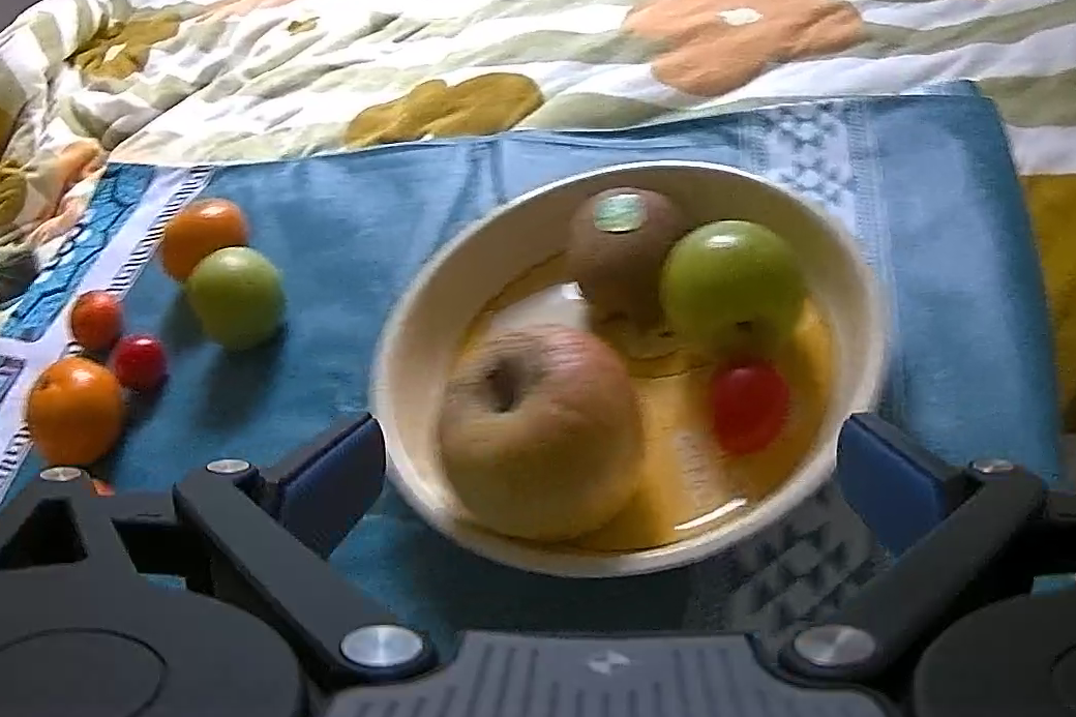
For the green apple at pixel x=731, y=277 to reach the small red tomato at pixel x=748, y=404, which vertical direction in the image does it need to move?
[1] up [2] down
2
Pretend the robot grabs the green apple at pixel x=731, y=277 and brings it to the large russet apple at pixel x=541, y=431. Does the gripper carry it left or right in the frame?
[1] left [2] right
1
From the camera's view, does the bowl at pixel x=410, y=328 sit to the right or to the left of the kiwi?
[1] right [2] left
2
